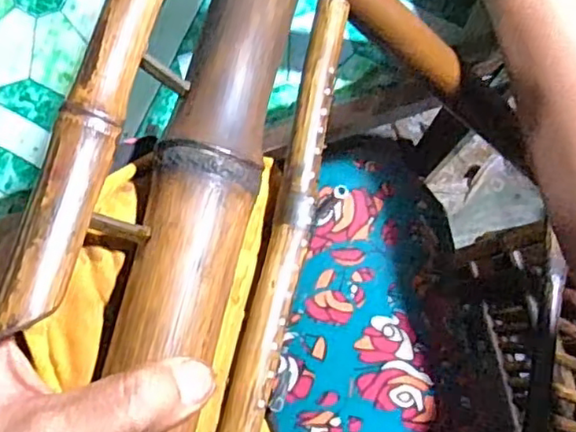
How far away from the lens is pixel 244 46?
0.250m

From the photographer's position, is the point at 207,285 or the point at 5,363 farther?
the point at 207,285

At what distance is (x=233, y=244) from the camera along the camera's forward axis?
0.238 meters

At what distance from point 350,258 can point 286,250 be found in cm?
17.8

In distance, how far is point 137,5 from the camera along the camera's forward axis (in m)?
0.227

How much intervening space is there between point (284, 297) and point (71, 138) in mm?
115

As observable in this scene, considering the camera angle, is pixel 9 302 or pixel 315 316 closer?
pixel 9 302

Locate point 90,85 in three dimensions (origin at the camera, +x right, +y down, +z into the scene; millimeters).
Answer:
(-69, -46, 212)

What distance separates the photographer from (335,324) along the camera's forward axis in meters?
0.434

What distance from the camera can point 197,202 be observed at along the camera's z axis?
23.0cm

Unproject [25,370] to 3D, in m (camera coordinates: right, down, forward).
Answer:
(-0.088, 0.051, 0.207)

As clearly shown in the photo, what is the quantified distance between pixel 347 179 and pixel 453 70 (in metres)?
0.135

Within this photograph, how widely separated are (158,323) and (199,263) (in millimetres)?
26

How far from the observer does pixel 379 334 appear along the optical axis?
1.412 ft

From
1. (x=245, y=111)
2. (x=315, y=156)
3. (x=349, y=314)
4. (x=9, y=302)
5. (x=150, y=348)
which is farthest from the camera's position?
(x=349, y=314)

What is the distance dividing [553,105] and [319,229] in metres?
0.202

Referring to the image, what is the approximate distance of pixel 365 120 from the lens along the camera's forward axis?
1.568ft

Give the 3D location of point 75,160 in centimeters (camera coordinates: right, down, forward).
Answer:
(-7.3, -1.9, 21.0)

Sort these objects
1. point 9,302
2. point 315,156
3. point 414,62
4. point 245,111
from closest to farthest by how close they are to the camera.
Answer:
point 9,302 < point 245,111 < point 315,156 < point 414,62

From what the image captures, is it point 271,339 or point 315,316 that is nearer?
point 271,339

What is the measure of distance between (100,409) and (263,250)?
11.2 centimetres

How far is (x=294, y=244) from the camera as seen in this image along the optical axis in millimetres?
279

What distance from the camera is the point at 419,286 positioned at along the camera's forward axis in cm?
45.5
